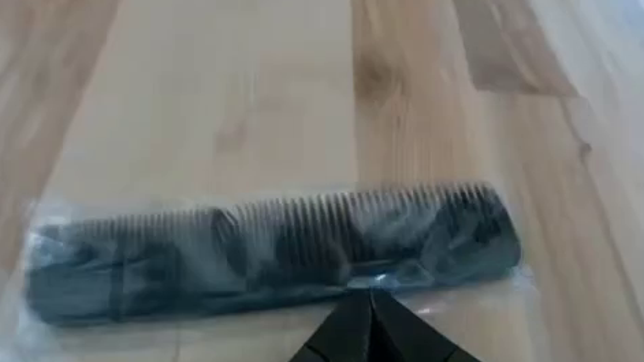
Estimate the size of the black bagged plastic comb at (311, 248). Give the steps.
True span ≈ 12.6 cm
Edges: (27, 280), (515, 226)
Apparent span = √((515 - 27)² + (280 - 226)²) = 491 px
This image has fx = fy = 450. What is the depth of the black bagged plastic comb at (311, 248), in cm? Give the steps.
Distance = focal length · true span / apparent span = 450 · 12.6 / 491 = 11.5 cm
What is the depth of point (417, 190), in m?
0.13
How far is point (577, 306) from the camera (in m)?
0.12
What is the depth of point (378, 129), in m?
0.14
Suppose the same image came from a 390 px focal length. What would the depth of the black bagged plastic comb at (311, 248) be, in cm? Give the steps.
Distance = focal length · true span / apparent span = 390 · 12.6 / 491 = 10.0 cm
